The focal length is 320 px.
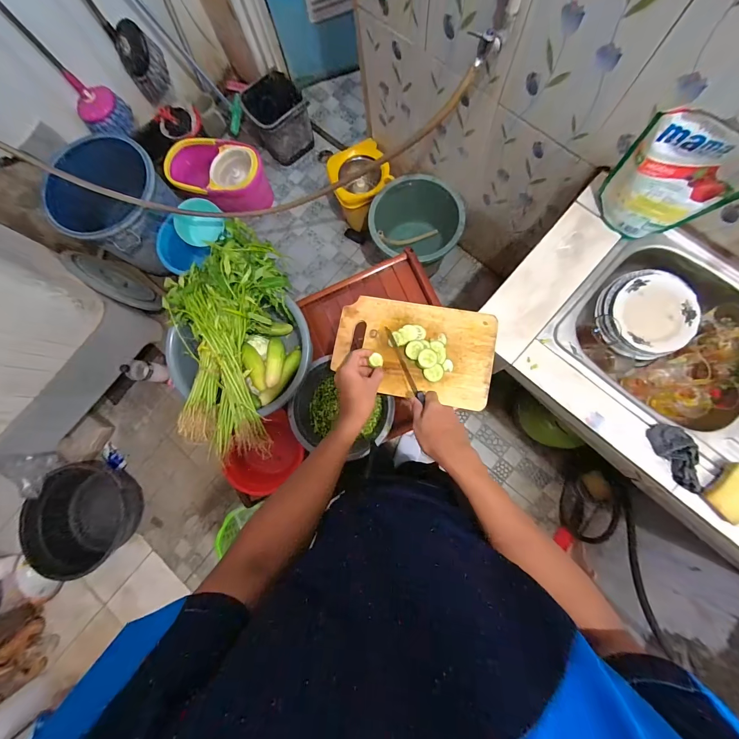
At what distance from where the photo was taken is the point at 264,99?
137.4cm

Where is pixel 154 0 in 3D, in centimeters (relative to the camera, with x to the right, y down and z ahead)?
(-82.0, -140.8, 122.8)

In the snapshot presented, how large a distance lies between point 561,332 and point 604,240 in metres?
0.223

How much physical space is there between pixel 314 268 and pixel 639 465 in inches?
53.12

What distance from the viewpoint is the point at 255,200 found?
4.924 ft

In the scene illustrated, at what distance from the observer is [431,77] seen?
88.2cm

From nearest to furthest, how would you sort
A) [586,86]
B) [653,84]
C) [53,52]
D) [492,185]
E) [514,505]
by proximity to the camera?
[514,505] < [653,84] < [586,86] < [492,185] < [53,52]

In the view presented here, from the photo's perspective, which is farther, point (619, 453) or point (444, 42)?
point (444, 42)

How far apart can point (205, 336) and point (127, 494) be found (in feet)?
3.548

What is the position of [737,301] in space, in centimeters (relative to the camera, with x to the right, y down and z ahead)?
(80.1, -14.7, 70.0)

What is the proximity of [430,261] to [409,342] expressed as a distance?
0.667 m

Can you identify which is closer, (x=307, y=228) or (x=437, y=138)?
(x=437, y=138)

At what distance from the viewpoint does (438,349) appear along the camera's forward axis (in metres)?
0.585

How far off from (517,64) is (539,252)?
1.332ft

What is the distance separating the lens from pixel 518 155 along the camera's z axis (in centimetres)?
86.8

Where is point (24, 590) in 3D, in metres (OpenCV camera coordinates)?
(-1.419, 0.908, 1.323)

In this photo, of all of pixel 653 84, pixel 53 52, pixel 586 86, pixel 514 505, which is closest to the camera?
pixel 514 505

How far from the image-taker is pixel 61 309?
1.025 m

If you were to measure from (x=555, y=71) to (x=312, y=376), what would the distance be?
83.0 centimetres

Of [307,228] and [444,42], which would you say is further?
[307,228]

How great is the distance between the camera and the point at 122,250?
1248 mm

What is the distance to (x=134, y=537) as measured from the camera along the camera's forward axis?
52.78 inches

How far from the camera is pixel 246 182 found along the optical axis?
1439 millimetres
